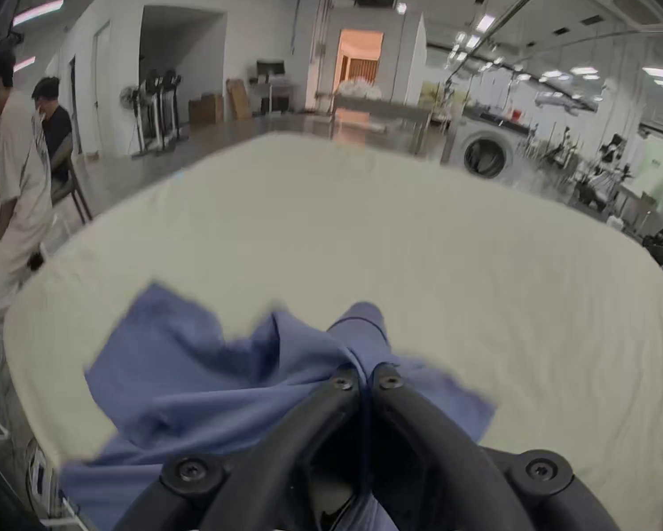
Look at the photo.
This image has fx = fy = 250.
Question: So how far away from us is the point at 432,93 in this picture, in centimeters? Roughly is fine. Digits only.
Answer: 588

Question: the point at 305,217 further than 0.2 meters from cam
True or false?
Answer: true

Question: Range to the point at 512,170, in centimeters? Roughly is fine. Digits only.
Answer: 158

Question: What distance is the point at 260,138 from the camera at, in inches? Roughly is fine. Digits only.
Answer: 36

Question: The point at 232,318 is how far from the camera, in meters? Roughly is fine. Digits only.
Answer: 0.29

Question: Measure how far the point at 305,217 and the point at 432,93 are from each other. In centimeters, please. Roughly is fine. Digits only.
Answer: 793

